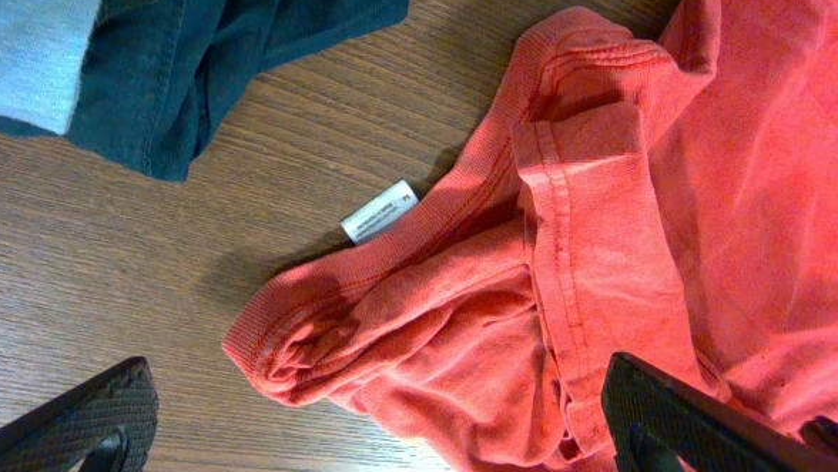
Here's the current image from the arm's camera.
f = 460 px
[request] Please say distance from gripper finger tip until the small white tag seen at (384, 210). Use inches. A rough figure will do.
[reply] about 4 inches
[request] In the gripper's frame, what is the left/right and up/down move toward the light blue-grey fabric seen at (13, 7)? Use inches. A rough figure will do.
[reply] 3 inches to the left / 3 inches up
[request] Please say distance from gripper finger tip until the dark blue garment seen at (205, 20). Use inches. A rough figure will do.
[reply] about 5 inches
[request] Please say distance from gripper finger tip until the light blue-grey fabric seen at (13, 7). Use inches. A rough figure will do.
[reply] about 4 inches
